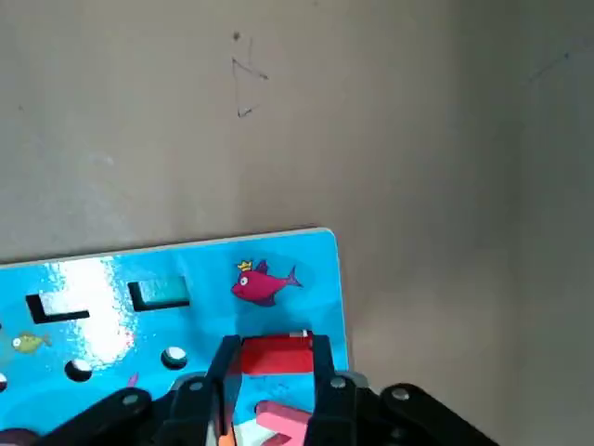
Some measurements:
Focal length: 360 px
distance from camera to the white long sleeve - No white long sleeve in view.
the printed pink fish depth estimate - 163 mm.
